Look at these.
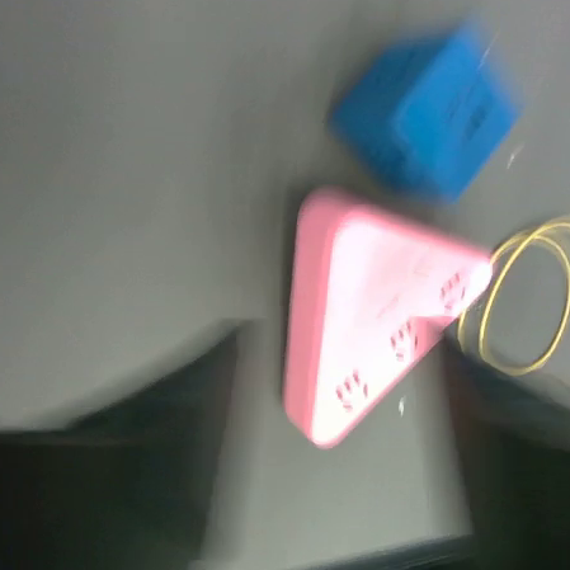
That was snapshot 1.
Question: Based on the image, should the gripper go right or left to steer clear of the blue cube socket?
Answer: left

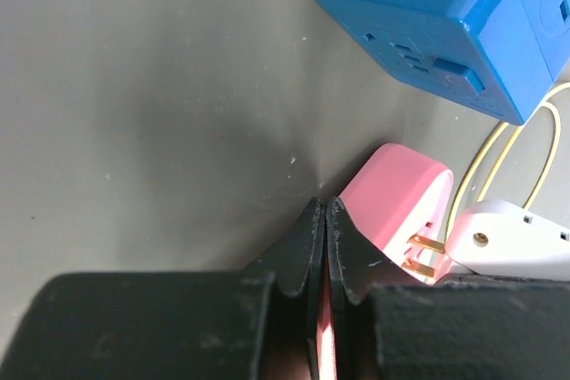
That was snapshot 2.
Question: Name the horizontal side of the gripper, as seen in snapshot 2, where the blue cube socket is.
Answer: right

